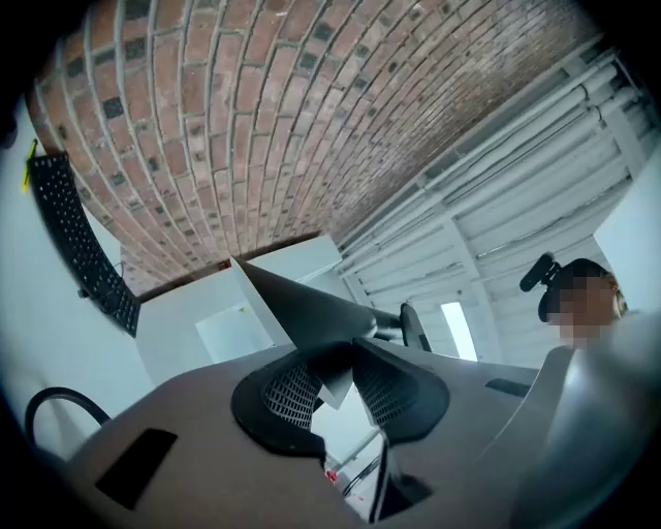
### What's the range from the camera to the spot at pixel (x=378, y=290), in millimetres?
2539

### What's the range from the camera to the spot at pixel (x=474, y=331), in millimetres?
1452

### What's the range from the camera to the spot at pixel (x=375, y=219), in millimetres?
1644

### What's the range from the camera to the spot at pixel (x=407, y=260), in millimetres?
1927

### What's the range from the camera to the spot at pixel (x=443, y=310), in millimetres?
1337

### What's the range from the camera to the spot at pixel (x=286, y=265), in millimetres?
1081

